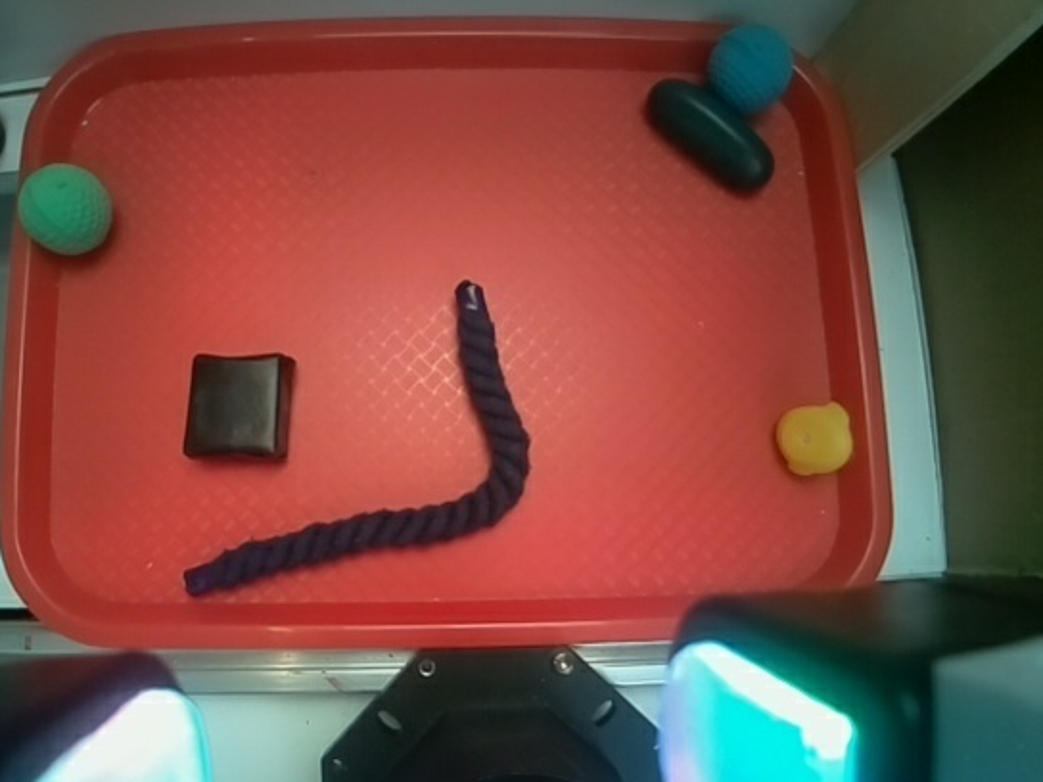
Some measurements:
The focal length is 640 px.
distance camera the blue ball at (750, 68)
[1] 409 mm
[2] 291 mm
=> [2] 291 mm
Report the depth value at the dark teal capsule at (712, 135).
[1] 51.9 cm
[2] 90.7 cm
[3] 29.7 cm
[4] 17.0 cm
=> [3] 29.7 cm
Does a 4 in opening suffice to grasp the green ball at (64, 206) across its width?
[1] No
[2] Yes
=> [2] Yes
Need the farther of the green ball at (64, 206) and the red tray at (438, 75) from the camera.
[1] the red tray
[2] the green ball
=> [1] the red tray
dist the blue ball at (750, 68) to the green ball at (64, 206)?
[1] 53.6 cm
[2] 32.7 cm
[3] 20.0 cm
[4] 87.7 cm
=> [2] 32.7 cm
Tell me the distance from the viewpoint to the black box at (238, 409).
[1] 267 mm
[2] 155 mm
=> [1] 267 mm
